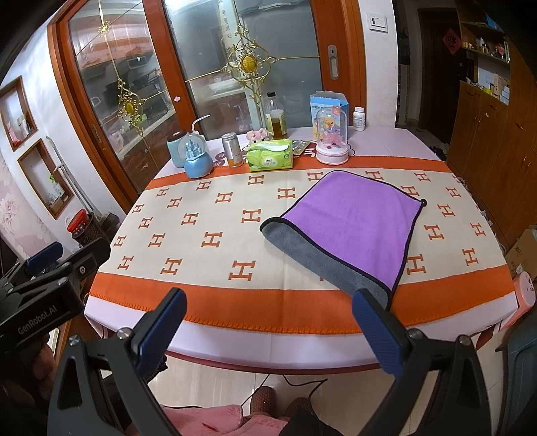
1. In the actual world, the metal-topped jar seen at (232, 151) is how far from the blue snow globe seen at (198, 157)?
about 11.6 centimetres
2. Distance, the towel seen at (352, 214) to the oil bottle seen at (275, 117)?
about 49.9 centimetres
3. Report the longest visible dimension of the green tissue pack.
about 14.1 centimetres
